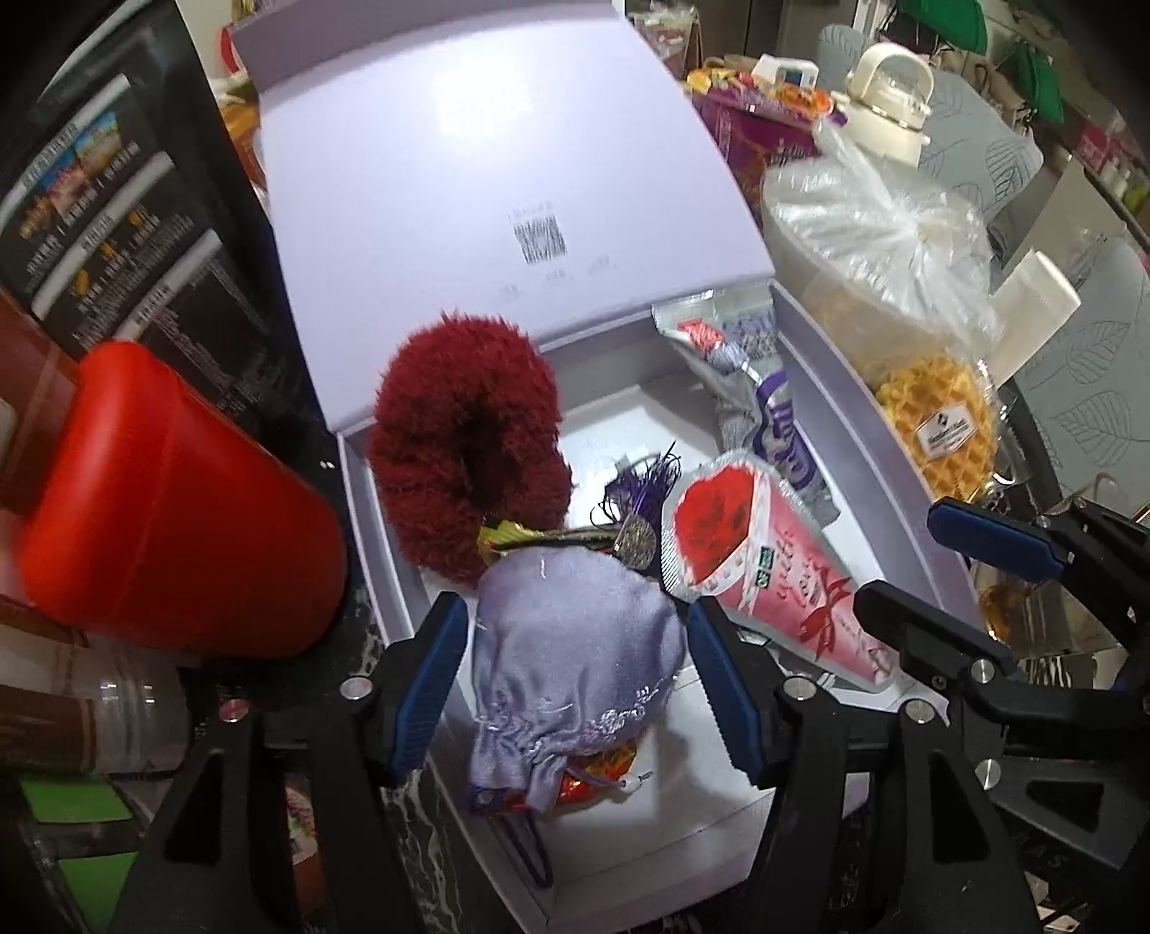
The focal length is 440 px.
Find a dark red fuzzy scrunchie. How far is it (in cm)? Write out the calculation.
Position in the image: (467, 446)
Edge pixels: (370, 465), (559, 434)
Size in the image = sqrt((559 - 370)^2 + (465 - 434)^2) = 192 px
Real size ≈ 6.7 cm
Depth = focal length * real size / size in the image = 440 * 6.7 / 192 = 15.4 cm
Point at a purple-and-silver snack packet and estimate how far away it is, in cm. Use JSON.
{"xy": [775, 417], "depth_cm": 16.5}
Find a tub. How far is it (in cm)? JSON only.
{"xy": [876, 238], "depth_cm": 15.3}
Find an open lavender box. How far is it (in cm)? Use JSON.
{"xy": [826, 360], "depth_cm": 18.0}
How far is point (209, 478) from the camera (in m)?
0.108
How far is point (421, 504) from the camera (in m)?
0.144
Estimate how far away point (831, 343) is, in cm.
17.4
